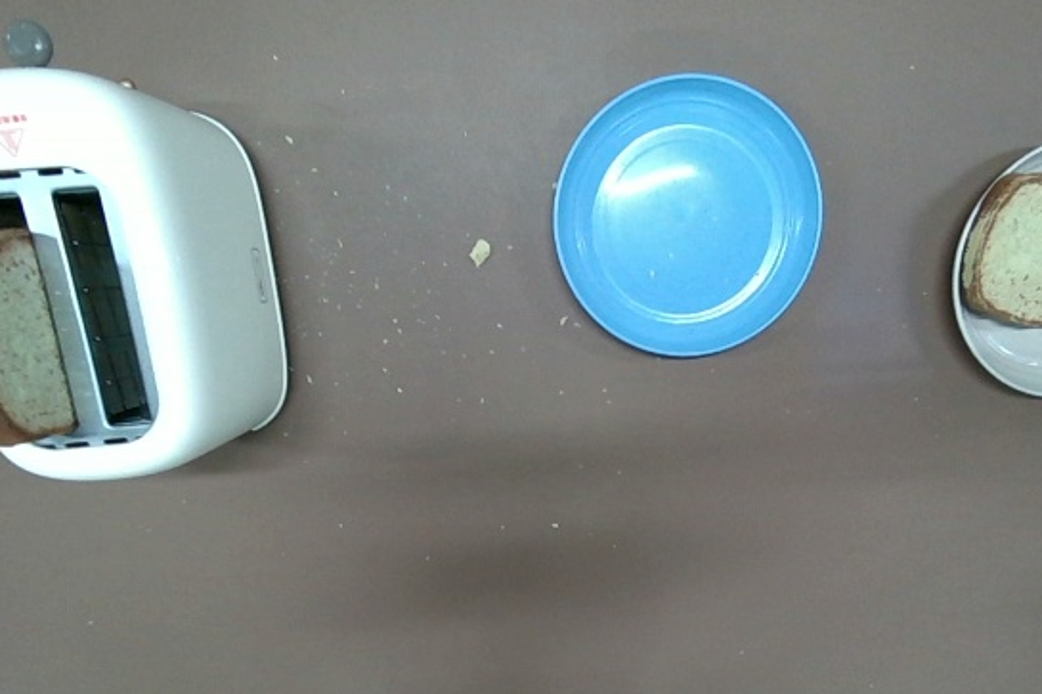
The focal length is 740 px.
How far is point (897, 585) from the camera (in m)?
0.647
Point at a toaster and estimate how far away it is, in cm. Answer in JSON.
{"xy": [134, 194], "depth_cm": 39.3}
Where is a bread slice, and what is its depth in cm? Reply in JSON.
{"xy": [12, 385], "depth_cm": 37.0}
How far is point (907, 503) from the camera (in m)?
0.630
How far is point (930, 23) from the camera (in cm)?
54.0
